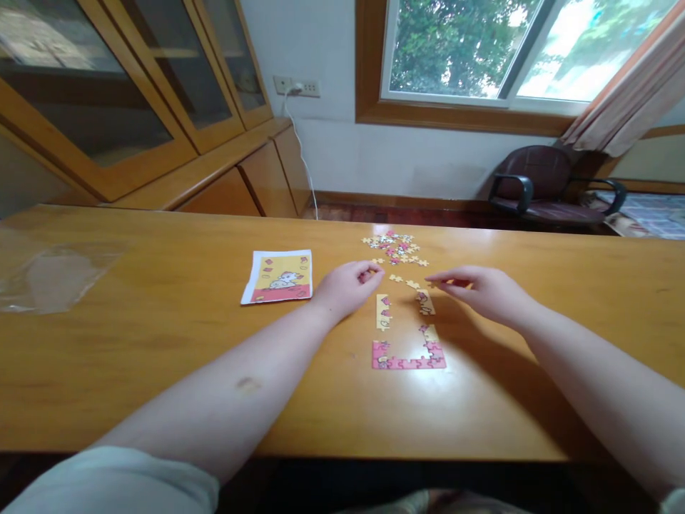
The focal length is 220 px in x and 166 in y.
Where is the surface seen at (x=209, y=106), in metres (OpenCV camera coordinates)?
(-0.795, -1.225, 1.490)

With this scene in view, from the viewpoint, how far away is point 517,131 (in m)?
1.31

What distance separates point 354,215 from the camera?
1.83m

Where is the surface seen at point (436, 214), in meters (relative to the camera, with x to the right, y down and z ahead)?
(0.791, -0.474, 1.771)

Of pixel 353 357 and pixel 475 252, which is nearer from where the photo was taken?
pixel 353 357

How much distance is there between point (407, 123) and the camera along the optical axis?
4.453ft

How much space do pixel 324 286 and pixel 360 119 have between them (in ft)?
5.29

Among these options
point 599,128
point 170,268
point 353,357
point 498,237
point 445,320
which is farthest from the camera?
point 599,128

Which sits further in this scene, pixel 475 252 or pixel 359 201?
pixel 359 201

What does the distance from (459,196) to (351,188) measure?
89.5cm

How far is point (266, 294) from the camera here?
1.275 ft

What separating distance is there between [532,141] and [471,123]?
19.76 inches

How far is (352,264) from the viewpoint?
319mm

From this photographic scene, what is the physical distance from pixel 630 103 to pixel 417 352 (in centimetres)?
194.6

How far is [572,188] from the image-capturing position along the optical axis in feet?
4.39

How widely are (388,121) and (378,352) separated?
1.71 m

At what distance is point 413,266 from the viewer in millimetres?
431

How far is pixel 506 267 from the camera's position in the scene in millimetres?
407

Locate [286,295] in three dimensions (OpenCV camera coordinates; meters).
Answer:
(-0.089, 0.084, 0.385)

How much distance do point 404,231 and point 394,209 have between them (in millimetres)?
1386

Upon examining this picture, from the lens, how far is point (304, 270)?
0.44 metres

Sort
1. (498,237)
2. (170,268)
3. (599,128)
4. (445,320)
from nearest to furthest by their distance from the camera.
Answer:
(445,320)
(170,268)
(498,237)
(599,128)

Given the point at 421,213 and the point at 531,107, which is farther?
the point at 421,213
